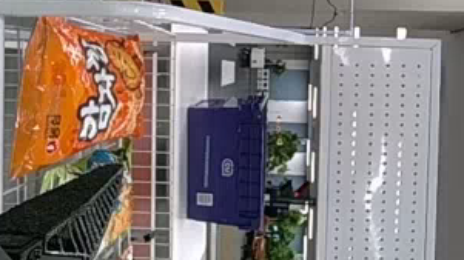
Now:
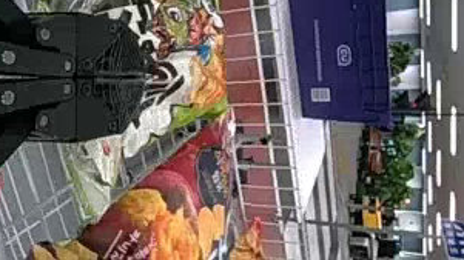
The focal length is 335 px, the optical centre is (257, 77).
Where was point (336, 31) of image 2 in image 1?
[223, 147]
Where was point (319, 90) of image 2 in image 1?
[204, 194]
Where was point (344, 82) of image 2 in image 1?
[225, 190]
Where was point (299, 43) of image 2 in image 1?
[192, 153]
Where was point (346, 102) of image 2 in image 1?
[225, 207]
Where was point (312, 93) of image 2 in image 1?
[197, 196]
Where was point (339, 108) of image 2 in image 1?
[219, 212]
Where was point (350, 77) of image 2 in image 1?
[230, 187]
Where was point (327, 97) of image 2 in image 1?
[210, 202]
